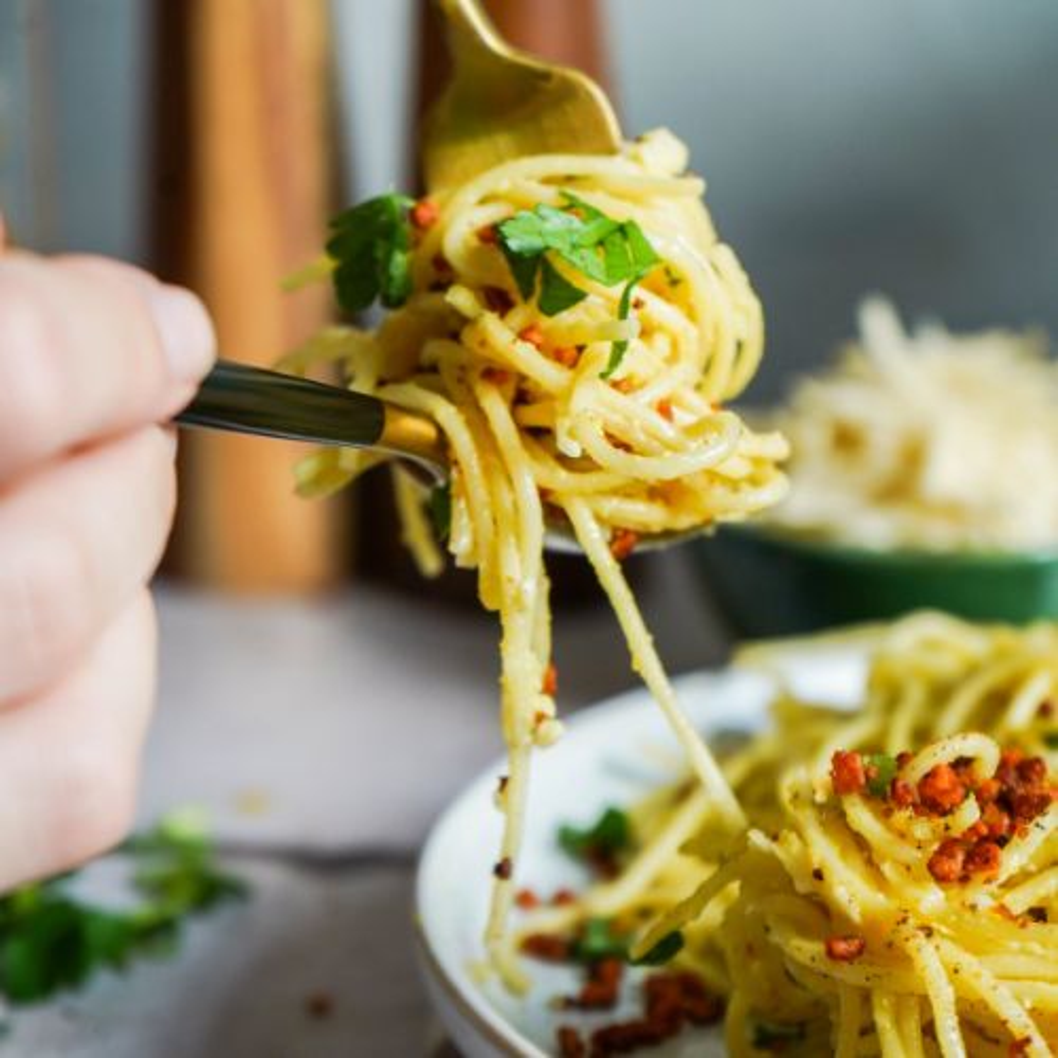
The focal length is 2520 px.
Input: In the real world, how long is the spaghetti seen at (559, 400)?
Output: 14.2cm.
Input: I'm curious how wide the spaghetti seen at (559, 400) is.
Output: 8.5cm.
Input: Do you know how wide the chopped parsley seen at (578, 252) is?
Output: 1.9cm.
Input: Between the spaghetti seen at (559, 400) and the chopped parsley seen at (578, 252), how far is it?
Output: 2.6cm.
